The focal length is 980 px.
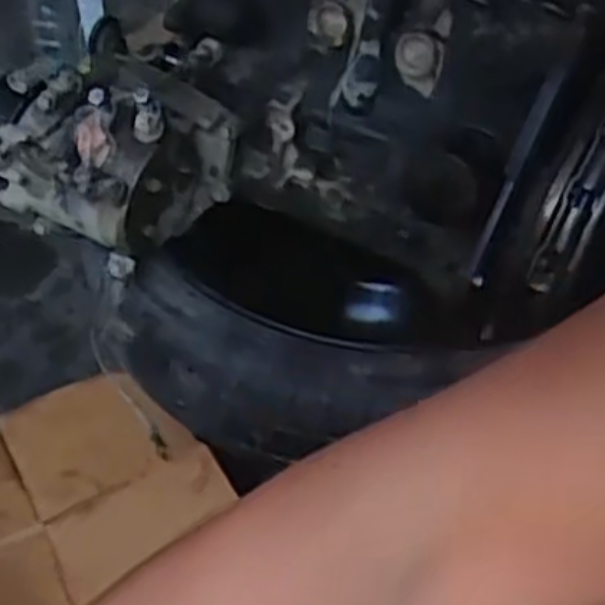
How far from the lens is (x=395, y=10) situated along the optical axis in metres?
0.87

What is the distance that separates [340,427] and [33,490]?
0.30 metres

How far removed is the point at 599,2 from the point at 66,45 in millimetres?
784

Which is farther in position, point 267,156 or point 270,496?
point 267,156

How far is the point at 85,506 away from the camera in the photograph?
0.87 meters

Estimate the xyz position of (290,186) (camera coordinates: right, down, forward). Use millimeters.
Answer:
(-12, -113, 959)

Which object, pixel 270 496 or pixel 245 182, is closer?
pixel 270 496

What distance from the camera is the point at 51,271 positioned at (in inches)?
45.01

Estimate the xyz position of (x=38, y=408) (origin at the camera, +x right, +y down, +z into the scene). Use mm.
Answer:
(-261, 105, 956)

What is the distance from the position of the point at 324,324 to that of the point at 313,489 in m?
0.76

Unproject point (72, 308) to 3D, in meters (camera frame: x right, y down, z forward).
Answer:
(-0.258, 0.007, 1.089)

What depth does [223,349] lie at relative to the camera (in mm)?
840

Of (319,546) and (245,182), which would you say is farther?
(245,182)

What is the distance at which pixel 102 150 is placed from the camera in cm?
81.9

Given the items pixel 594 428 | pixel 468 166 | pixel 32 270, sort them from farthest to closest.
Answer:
1. pixel 32 270
2. pixel 468 166
3. pixel 594 428

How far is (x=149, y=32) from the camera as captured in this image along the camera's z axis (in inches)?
65.52

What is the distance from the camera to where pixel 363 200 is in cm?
93.2

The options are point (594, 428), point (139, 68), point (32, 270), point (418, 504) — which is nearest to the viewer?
point (594, 428)

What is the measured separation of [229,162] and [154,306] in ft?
0.54

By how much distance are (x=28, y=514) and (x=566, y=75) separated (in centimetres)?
60.2

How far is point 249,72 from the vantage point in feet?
3.17

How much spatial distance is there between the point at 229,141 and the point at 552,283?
32.1cm

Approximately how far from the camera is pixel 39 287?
3.698 ft
